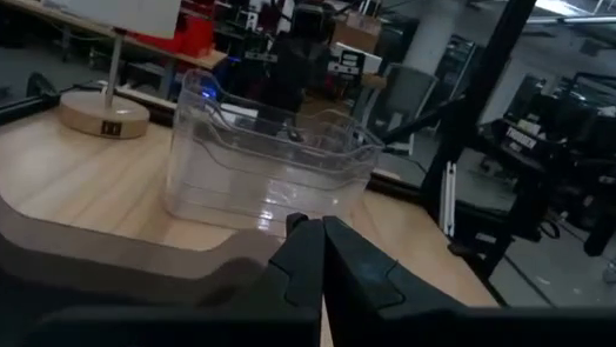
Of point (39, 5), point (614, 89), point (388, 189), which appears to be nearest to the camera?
point (388, 189)

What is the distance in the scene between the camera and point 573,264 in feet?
11.463

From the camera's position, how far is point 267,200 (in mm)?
448

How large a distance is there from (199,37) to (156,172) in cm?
178.2

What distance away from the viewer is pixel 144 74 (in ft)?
9.500

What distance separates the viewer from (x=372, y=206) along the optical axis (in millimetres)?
713

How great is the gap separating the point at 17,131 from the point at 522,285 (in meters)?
3.090

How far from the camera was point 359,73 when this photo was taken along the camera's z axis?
61.7 cm

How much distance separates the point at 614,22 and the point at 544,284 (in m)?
3.590

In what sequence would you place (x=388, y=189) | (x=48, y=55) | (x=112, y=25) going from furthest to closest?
1. (x=48, y=55)
2. (x=388, y=189)
3. (x=112, y=25)

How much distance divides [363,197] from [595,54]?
18.084 feet

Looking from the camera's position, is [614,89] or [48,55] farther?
[614,89]

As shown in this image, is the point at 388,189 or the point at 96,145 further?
the point at 388,189

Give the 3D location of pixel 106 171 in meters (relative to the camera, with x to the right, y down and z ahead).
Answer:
(-0.262, -0.003, 0.480)

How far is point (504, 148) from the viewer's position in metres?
0.869

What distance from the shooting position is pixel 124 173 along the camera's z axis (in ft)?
1.610

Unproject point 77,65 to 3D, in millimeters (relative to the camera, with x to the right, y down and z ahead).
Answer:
(-2145, -1003, 3395)

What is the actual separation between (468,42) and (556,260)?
8.674 feet

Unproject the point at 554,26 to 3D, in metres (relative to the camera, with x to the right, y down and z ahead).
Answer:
(3.018, -1.808, 4.765)

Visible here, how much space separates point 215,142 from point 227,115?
9.8 cm

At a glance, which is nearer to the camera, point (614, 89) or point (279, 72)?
point (279, 72)

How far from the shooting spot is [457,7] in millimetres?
4619

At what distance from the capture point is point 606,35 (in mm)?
4677
